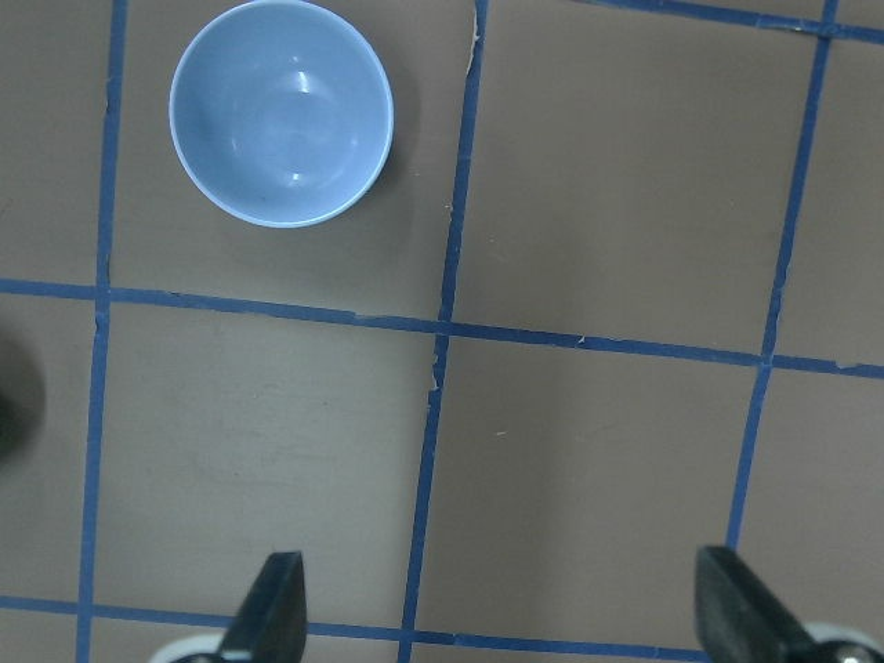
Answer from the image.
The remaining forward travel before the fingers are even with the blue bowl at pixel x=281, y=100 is 293 millimeters.
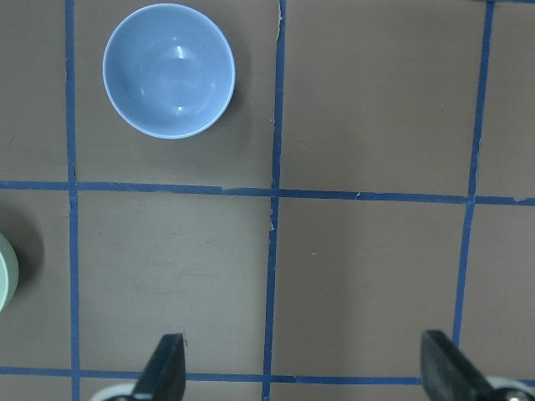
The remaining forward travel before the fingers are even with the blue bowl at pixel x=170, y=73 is 303 millimeters.
